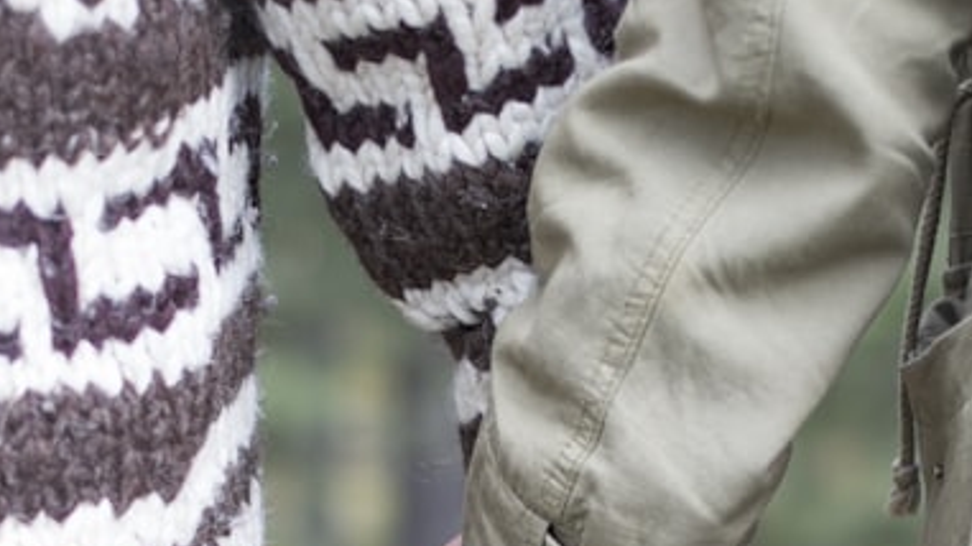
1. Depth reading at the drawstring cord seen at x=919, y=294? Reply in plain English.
Somewhere near 1.59 meters.
